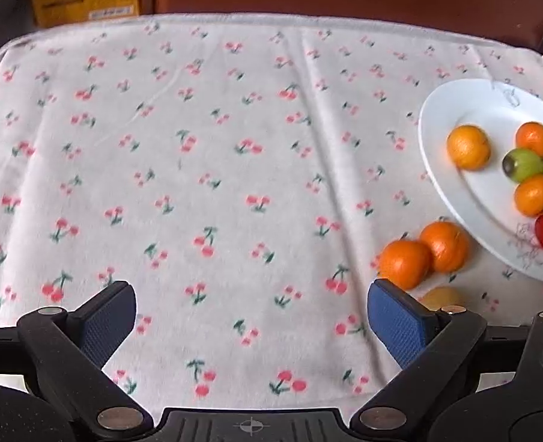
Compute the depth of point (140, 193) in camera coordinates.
0.262 meters.
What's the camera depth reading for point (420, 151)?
0.317 meters.
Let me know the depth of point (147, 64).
0.327 meters.
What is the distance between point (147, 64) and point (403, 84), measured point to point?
0.214 meters.
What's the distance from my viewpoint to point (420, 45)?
0.397 meters.
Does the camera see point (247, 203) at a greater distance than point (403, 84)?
No.
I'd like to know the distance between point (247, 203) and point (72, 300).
0.117 meters.
